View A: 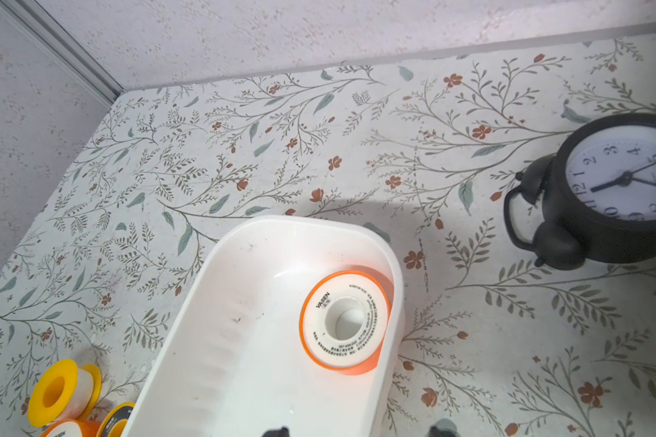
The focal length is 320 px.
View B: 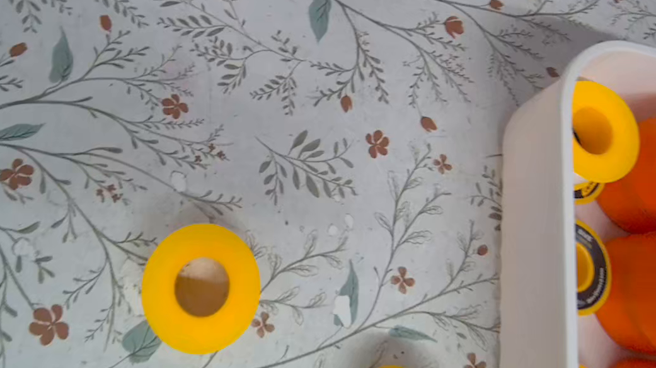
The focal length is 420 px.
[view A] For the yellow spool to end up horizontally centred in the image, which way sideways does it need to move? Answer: right
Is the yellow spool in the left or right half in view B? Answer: left
